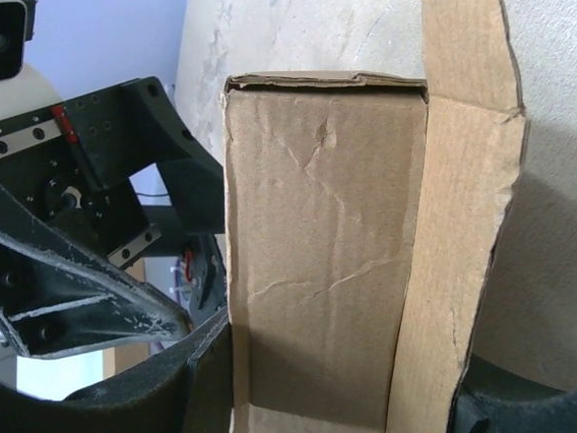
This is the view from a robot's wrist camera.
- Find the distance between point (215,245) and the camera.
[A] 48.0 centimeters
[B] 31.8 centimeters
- [A] 48.0 centimeters
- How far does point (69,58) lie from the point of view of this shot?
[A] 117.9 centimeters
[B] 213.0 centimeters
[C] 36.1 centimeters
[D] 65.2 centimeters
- [D] 65.2 centimeters
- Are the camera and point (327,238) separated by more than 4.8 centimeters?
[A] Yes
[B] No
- [A] Yes
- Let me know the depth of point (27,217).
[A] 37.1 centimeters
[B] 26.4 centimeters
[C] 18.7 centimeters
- [C] 18.7 centimeters
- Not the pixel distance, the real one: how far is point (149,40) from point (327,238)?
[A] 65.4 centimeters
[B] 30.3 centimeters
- [A] 65.4 centimeters
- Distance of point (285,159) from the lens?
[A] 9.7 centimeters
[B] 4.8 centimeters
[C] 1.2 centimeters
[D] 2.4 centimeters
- [A] 9.7 centimeters
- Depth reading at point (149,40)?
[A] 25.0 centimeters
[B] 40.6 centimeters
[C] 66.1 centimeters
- [C] 66.1 centimeters
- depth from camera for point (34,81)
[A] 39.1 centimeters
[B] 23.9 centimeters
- [B] 23.9 centimeters
